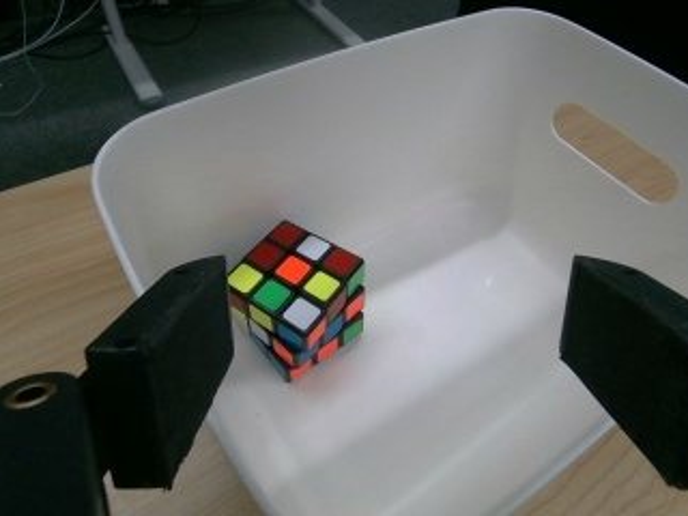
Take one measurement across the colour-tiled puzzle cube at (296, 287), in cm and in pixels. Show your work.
Physical size ≈ 7.5 cm
Edge pixels: (261, 244), (342, 344)
Size in the image = √((342 − 261)² + (344 − 244)²) = 129 px
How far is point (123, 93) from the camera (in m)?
1.481
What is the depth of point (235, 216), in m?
0.248
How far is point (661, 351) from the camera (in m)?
0.071
